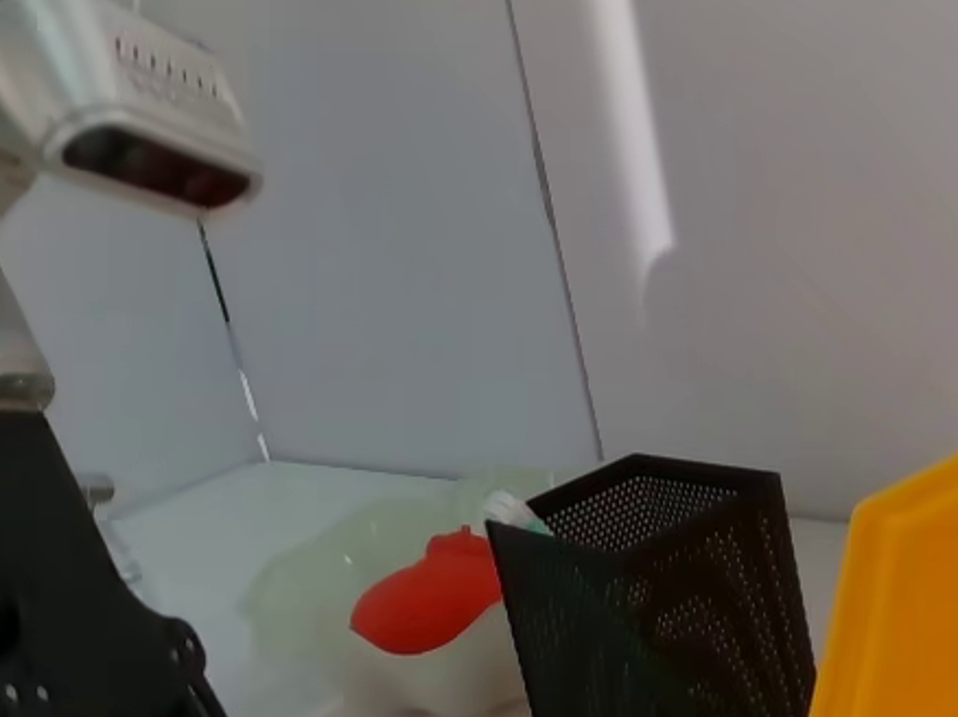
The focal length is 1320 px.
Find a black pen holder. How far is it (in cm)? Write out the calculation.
Pixel: (672, 645)
Endpoints: (526, 685), (805, 620)
Size in pixels = √((805 − 526)² + (685 − 620)²) = 286 px
Real size ≈ 9.7 cm
Depth = focal length × real size ÷ size in pixels = 1320 × 9.7 ÷ 286 = 44.8 cm
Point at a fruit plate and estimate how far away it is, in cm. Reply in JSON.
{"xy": [329, 582], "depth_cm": 66.5}
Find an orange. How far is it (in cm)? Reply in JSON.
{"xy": [431, 595], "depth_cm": 56.5}
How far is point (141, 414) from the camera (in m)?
1.081
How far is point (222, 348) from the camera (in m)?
1.112
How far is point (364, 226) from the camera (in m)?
0.906
